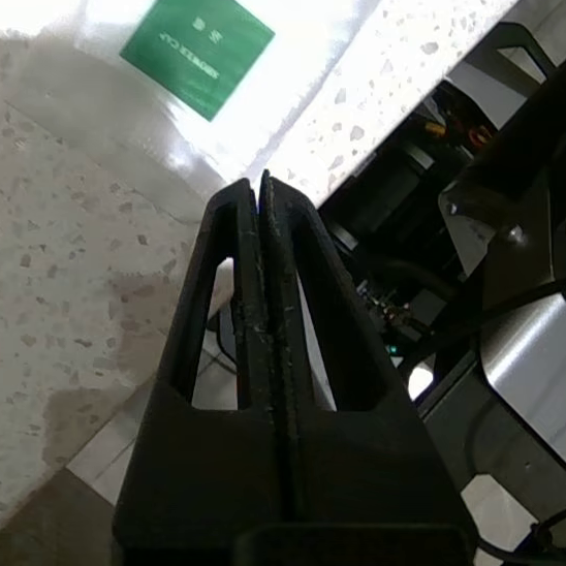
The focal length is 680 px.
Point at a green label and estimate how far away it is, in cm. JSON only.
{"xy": [198, 40], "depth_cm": 16.8}
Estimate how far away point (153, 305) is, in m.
0.188
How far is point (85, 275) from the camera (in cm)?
18.2
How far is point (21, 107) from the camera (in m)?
0.170
